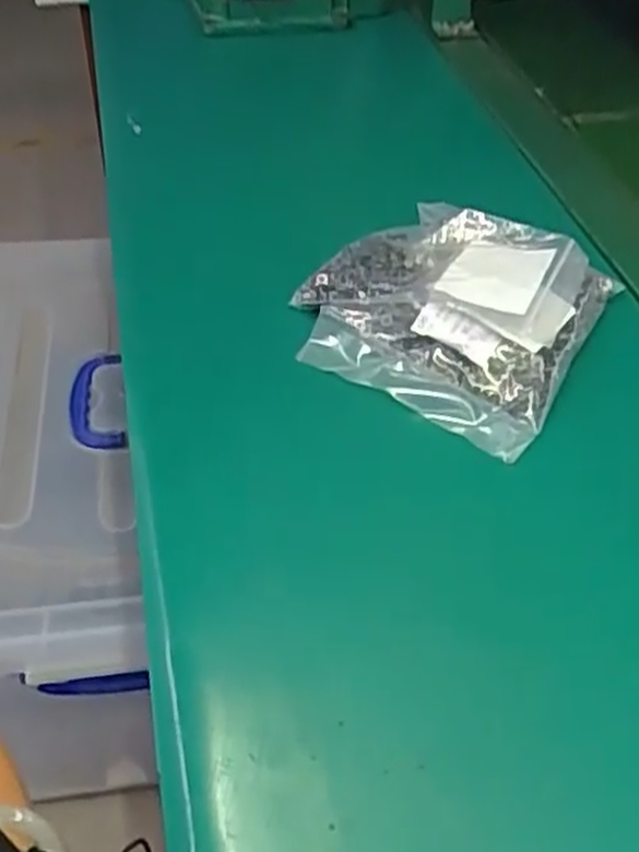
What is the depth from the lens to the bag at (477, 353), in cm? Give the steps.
Edges: (303, 280), (552, 403)
True size across the line of sight: about 15.5 cm
Size in pixels = sqrt((552 - 303)^2 + (403 - 280)^2) = 278 px
Focal length: about 850 px
Depth = focal length * true size / size in pixels = 850 * 15.5 / 278 = 47.4 cm
